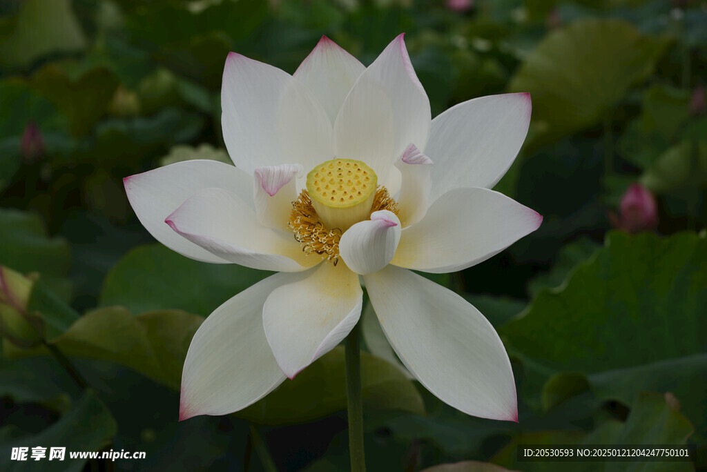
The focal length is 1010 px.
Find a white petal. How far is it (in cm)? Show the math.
Pixel: (383, 114)
Edge pixels: (369, 165), (402, 34)
Apparent size = √((402 − 369)² + (165 − 34)²) = 135 px
Real size ≈ 6.3 cm
Distance = focal length × real size ÷ apparent size = 1010 × 6.3 ÷ 135 = 47.1 cm
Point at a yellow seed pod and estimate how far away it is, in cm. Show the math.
Pixel: (342, 192)
Edge pixels: (336, 228), (348, 159)
Apparent size = √((348 − 336)² + (228 − 159)²) = 70 px
Real size ≈ 3.2 cm
Distance = focal length × real size ÷ apparent size = 1010 × 3.2 ÷ 70 = 46.2 cm
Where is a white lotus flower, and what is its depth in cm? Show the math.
Pixel: (331, 193)
Edge pixels: (164, 243), (531, 210)
Apparent size = √((531 − 164)² + (243 − 210)²) = 368 px
Real size ≈ 16.8 cm
Distance = focal length × real size ÷ apparent size = 1010 × 16.8 ÷ 368 = 46.1 cm
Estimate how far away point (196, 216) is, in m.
0.44
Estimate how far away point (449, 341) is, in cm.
44.5
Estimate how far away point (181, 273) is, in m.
0.61
